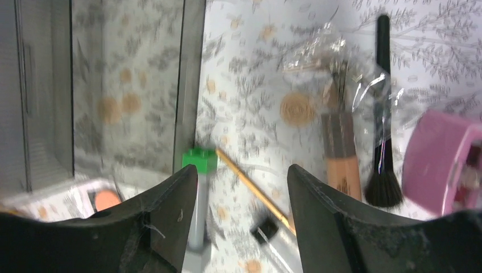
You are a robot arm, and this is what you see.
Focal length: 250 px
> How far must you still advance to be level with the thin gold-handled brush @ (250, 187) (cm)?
6.4 cm
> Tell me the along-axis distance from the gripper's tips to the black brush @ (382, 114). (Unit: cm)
9.6 cm
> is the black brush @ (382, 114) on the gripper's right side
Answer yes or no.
Yes
